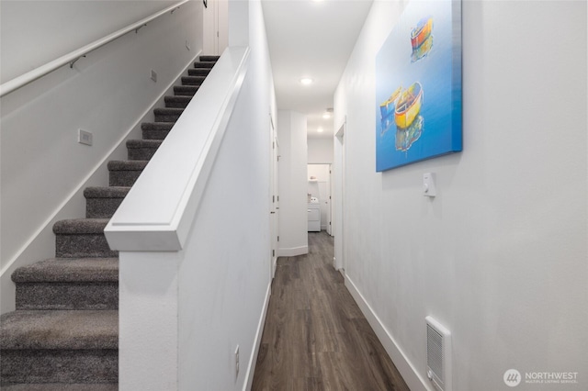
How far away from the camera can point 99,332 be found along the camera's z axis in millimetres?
1018

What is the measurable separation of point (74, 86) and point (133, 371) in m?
1.82

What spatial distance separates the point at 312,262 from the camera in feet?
15.3

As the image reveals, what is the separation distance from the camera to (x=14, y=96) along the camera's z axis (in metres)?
1.30

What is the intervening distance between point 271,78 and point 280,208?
2.35 meters

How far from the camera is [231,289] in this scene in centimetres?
115

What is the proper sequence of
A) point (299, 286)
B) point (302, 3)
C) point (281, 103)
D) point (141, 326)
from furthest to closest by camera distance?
point (281, 103), point (299, 286), point (302, 3), point (141, 326)

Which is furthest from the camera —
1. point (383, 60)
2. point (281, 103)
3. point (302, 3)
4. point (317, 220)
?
point (317, 220)

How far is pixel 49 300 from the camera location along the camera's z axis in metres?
1.24

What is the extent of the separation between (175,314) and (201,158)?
0.39m

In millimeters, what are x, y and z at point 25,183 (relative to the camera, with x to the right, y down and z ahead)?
(-1348, -62, 1356)

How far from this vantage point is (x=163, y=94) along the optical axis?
9.55 ft

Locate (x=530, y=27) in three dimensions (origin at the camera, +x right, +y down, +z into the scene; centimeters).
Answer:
(69, -49, 79)

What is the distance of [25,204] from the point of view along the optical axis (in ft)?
4.44

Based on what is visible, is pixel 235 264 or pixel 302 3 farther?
pixel 302 3

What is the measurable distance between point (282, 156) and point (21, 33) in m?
3.95

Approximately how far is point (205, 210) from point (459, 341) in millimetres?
1153

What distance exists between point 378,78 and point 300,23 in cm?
110

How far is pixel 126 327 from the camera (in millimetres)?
577

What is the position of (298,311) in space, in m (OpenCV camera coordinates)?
(0.04, 1.15, 2.67)

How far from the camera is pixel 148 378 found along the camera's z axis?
0.58 meters

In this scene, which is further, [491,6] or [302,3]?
[302,3]

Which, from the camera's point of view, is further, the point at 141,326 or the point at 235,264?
the point at 235,264
